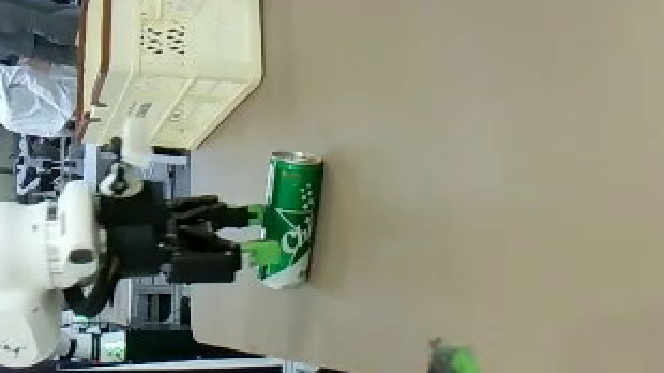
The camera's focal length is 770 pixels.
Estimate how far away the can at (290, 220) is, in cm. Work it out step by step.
Physical span ≈ 5.2 cm
Edges: (265, 217), (316, 224)
Span in the image = √((316 - 265)² + (224 - 217)²) = 51 px
Depth = focal length × physical span / span in the image = 770 × 5.2 / 51 = 78.5 cm
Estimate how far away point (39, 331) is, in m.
0.739
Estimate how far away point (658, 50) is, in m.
0.344
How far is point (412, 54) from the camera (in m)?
0.595
